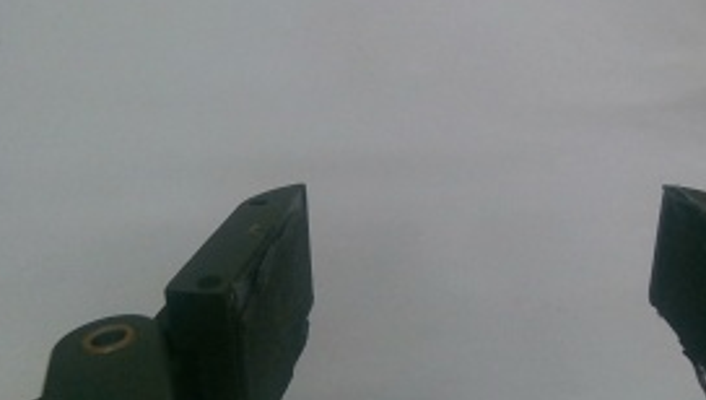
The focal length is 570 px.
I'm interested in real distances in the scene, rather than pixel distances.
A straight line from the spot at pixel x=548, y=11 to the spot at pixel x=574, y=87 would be 5 centimeters long.
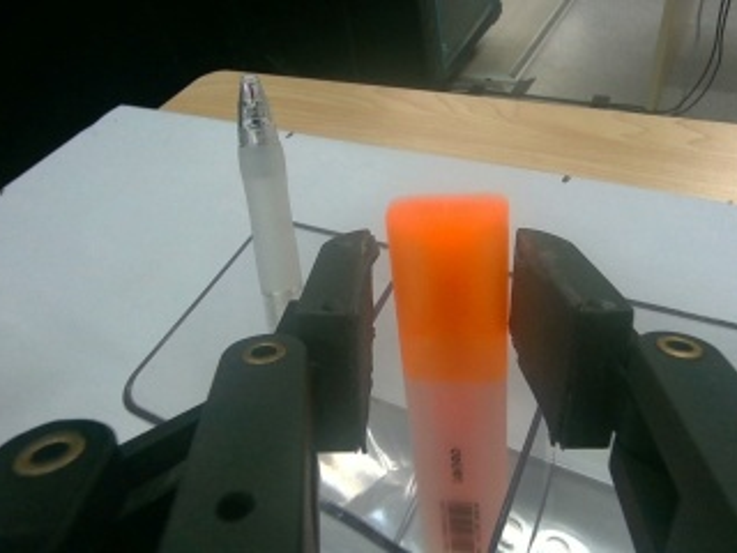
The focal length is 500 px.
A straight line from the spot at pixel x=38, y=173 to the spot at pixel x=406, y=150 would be 30 centimeters long.
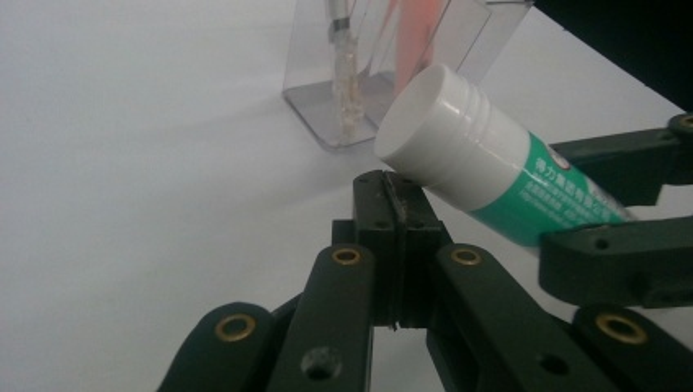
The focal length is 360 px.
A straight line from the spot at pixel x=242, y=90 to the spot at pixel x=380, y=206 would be 17 centimeters long.
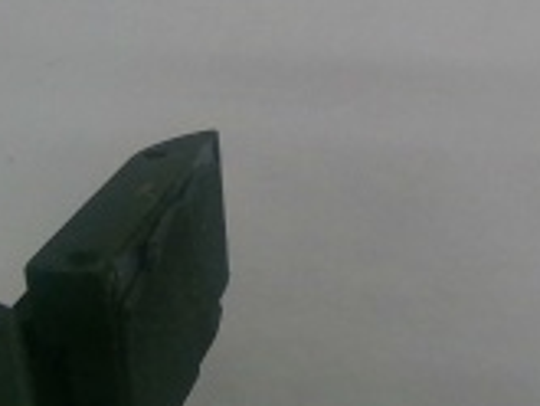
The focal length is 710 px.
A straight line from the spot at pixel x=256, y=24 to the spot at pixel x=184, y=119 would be 3 centimeters long.
